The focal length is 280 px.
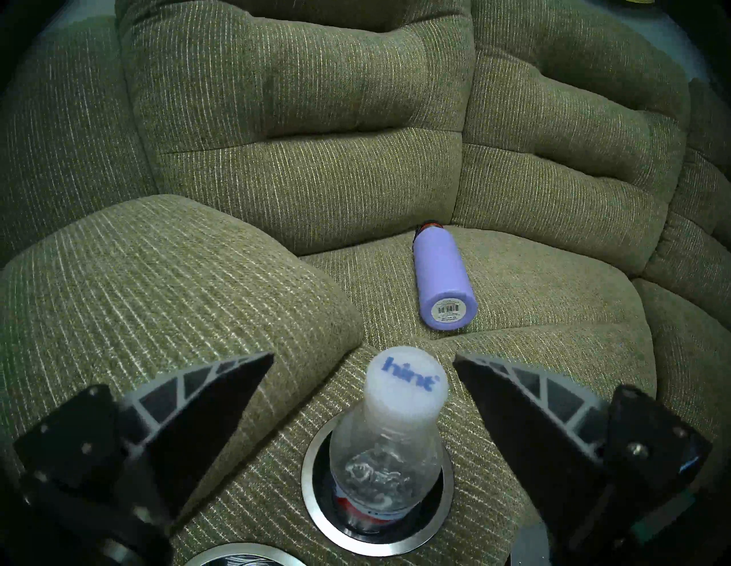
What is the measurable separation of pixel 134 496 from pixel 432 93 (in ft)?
2.114

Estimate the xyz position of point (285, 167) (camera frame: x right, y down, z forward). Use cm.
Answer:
(-12.9, -19.0, 44.8)

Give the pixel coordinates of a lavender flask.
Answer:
(441, 284)

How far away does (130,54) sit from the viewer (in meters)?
0.295

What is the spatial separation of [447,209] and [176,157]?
0.566 metres

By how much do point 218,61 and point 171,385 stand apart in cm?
43.9

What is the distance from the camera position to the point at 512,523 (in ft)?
0.539

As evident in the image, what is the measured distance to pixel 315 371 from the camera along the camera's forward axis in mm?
209

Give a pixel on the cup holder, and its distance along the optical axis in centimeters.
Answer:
(316, 509), 16.4 centimeters

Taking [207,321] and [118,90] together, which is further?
[118,90]

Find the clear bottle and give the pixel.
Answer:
(389, 454)

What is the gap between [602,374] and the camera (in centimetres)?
33.6

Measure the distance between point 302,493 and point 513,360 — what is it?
0.952 feet

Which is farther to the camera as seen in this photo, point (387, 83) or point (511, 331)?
point (387, 83)

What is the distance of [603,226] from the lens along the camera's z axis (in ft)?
1.986

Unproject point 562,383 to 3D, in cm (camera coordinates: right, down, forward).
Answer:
(5.7, 2.9, 7.3)

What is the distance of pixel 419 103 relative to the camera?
505mm

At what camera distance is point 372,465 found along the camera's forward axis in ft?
0.430

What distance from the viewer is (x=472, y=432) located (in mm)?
211

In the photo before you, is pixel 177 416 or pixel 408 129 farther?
pixel 408 129
